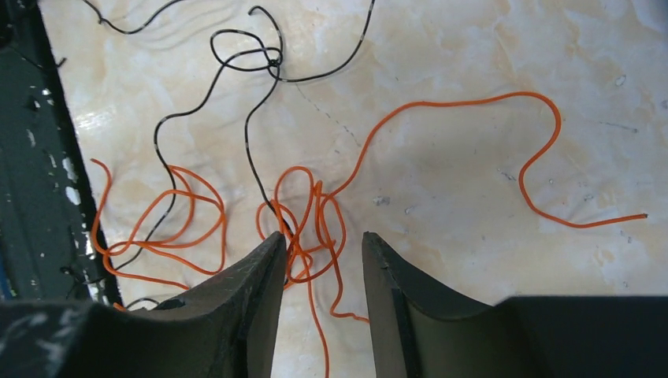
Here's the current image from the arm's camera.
- Estimate how far from the lens the spot at [174, 286] is.
- 19.8 centimeters.
- For this image, determine the depth of the spot at [120, 81].
- 19.8 centimeters.
- What's the distance from my viewpoint to the spot at [595, 213]?
- 16.7 centimeters.
- If you stretched a string from the spot at [140, 287] straight to the spot at [174, 286], how long would it be?
- 2.2 centimeters.
- Give the depth of the spot at [140, 287] relative to the camera.
- 20.1 centimeters.
- What's the z-distance of the spot at [54, 78] from the camera?
- 20.4 centimeters.
- The spot at [120, 81] from the spot at [595, 213], distance?
- 26.9 centimeters.
- What's the straight distance from the spot at [119, 136] over to the spot at [54, 78]?
- 5.6 centimeters.
